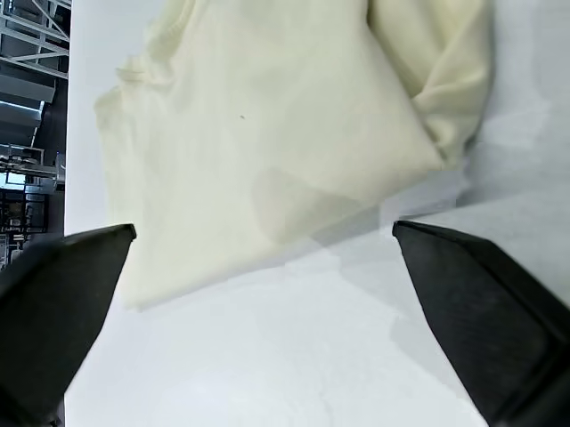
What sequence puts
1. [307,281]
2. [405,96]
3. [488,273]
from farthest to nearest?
[307,281] > [405,96] > [488,273]

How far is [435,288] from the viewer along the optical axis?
0.074m

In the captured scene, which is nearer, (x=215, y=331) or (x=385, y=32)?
(x=385, y=32)

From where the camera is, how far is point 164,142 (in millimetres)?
236

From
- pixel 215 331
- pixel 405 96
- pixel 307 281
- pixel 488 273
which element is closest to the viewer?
pixel 488 273

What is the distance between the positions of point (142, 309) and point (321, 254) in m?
0.218

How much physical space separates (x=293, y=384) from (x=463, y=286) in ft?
0.338

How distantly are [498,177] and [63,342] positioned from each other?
12.7cm

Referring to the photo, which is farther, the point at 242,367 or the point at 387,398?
the point at 242,367

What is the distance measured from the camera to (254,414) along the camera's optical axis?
0.151 meters

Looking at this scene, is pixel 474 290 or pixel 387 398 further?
pixel 387 398

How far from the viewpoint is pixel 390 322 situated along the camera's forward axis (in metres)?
0.106

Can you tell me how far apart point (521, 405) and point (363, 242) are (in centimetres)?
6.9

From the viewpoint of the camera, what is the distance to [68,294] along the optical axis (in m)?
0.066

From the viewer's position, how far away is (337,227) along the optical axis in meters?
0.119

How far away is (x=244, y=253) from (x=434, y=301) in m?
0.104

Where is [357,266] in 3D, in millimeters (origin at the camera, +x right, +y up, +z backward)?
(32, -18, -114)

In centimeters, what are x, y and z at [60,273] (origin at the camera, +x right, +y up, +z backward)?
(-5.3, -1.2, -6.4)

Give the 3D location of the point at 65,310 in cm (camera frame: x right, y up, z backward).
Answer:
(-5.2, -2.1, -6.5)

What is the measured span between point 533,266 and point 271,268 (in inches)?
4.13

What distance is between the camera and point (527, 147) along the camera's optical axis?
79mm

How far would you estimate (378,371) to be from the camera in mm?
108

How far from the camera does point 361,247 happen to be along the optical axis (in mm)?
113
